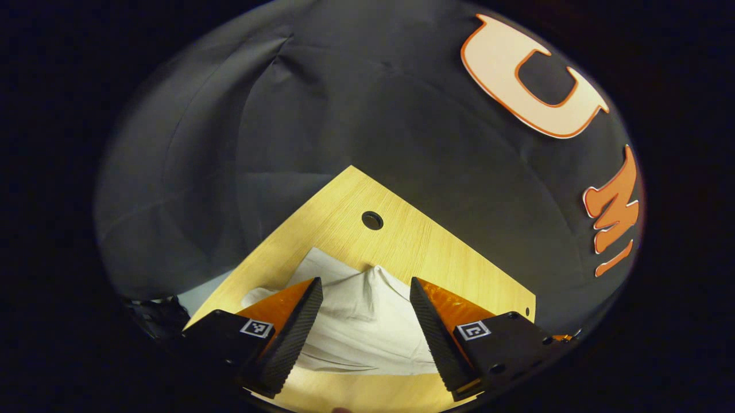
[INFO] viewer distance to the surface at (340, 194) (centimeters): 48.9
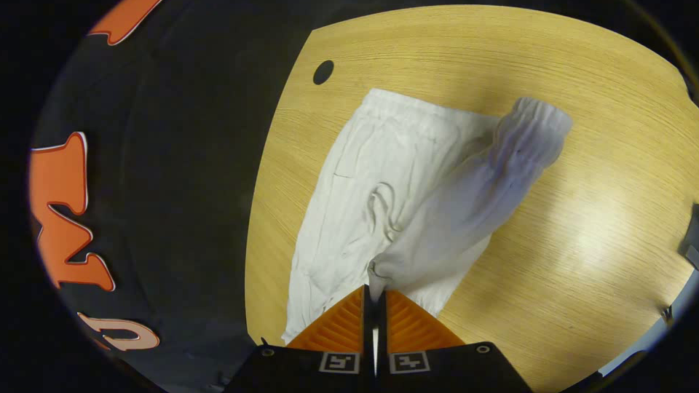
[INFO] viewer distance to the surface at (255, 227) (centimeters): 52.6
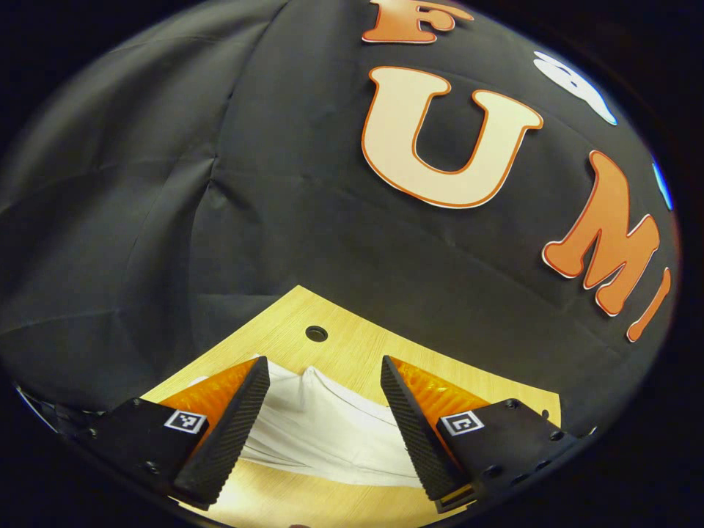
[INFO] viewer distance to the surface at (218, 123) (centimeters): 38.0
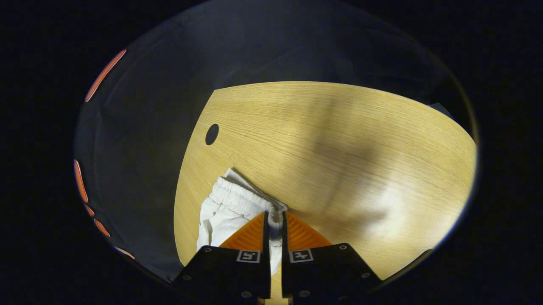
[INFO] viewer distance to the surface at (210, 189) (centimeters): 23.8
